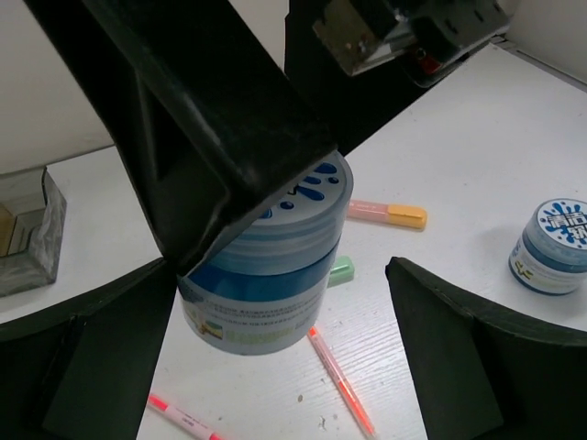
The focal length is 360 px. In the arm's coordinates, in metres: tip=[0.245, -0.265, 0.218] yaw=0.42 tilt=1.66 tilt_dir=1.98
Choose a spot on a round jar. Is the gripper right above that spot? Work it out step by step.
Round jar: at (251, 302)
Spot straight below the gripper: (316, 416)
Error right in the picture ≈ -0.006 m
Error up in the picture ≈ -0.031 m (measured parallel to the ground, though from here the point appears above the landing spot)
Picture right, in the arm's axes = (cos(yaw), sin(yaw)) = (cos(0.42), sin(0.42)) = (0.913, 0.408)
Picture up, in the arm's axes = (-sin(yaw), cos(yaw)) = (-0.408, 0.913)
Move = error right * picture right + error up * picture up = -0.006 * (0.913, 0.408) + (-0.031) * (-0.408, 0.913) = (0.007, -0.031) m
New position = tip + move = (0.245, -0.265) + (0.007, -0.031) = (0.252, -0.296) m
Distance to move = sqrt(0.007^2 + (-0.031)^2) = 0.032 m
Lined up (within 0.02 m)? 0.032 >= 0.02, so no
